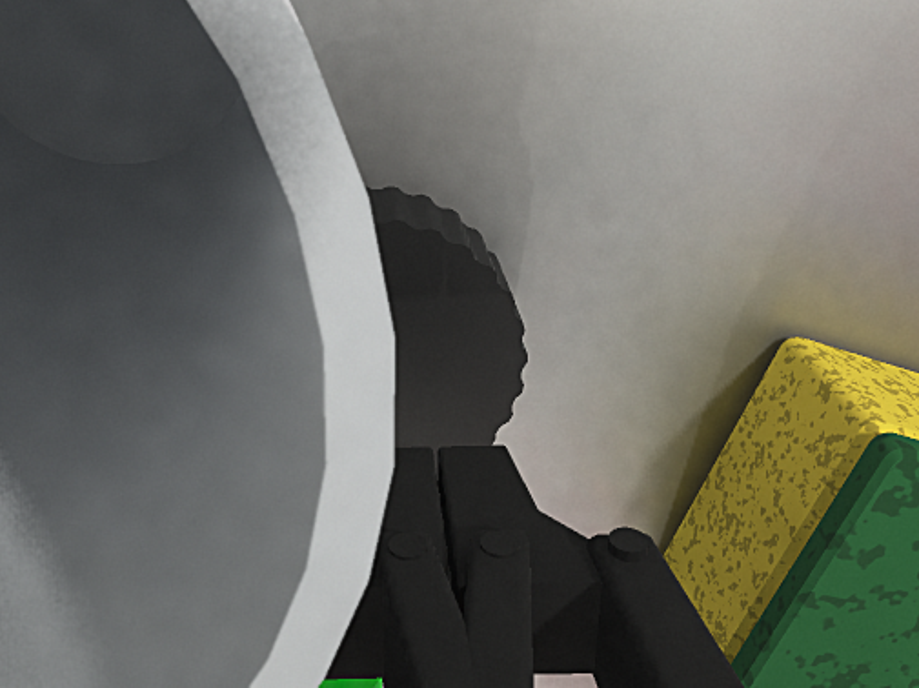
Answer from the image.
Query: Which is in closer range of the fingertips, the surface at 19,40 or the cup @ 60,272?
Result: the cup @ 60,272
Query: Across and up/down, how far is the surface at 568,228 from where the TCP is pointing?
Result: 0.025 m right; 0.027 m up
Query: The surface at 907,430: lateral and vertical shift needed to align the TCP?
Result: 0.071 m right; 0.005 m up
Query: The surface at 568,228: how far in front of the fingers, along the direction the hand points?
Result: 0.035 m
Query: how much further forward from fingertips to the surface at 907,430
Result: 0.006 m
